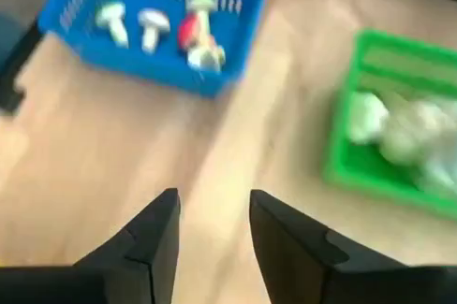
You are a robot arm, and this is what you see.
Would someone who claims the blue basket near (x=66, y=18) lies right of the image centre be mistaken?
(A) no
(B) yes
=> B
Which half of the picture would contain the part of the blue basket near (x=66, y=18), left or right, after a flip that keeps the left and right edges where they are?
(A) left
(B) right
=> A
